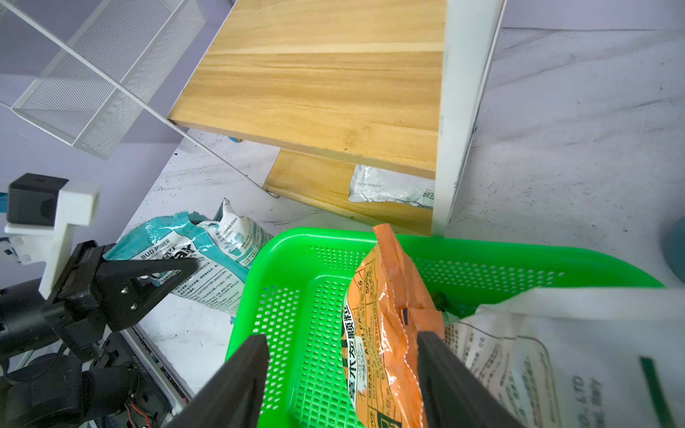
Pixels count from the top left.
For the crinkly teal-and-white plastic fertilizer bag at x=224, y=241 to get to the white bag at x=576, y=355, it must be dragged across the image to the right.
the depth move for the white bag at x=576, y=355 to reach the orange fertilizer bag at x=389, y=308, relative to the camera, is farther
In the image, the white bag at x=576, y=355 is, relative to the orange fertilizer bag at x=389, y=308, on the right.
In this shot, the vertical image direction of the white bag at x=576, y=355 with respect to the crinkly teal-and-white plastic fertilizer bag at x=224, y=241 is down.
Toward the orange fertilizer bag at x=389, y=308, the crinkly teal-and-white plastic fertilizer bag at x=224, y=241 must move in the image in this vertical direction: down.
